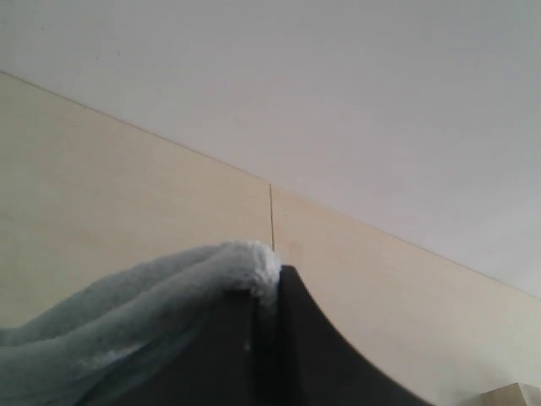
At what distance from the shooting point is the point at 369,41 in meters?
0.602

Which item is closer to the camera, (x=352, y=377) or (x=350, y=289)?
(x=352, y=377)

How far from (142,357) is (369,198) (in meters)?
0.798

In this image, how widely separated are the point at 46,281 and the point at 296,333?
0.500 meters

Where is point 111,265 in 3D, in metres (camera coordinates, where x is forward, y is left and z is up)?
(0.551, 0.208, -0.105)

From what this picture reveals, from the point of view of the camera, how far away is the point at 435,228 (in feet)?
3.141

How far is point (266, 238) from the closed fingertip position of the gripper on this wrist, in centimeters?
62.5

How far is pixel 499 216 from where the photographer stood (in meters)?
0.923

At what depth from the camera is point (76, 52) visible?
61.6cm

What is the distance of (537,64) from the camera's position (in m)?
0.635

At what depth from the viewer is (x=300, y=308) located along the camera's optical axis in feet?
0.300

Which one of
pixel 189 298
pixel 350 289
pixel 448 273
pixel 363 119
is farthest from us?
pixel 448 273

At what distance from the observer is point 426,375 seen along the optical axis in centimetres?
76.3

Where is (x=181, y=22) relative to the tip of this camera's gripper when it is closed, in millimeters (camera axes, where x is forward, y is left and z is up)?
(460, 121, 257)

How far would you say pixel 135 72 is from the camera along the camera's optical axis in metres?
0.642

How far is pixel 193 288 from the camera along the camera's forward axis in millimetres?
106

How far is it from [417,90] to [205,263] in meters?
0.636

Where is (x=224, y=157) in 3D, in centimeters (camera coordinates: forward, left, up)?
(78.2, 8.4, 5.1)

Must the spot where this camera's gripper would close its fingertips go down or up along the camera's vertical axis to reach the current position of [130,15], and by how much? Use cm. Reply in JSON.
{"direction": "up", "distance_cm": 26.3}

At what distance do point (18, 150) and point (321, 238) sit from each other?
21.09 inches

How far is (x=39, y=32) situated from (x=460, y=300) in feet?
3.224

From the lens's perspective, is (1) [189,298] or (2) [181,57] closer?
(1) [189,298]

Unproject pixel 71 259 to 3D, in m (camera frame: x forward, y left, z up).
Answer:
(0.528, 0.248, -0.093)

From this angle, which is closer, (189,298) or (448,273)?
(189,298)

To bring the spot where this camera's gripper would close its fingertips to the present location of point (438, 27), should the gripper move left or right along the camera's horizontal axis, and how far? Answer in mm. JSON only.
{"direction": "right", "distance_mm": 237}

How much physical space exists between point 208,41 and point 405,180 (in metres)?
0.470

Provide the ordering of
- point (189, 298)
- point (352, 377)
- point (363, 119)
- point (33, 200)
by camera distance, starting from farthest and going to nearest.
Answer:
point (363, 119), point (33, 200), point (189, 298), point (352, 377)
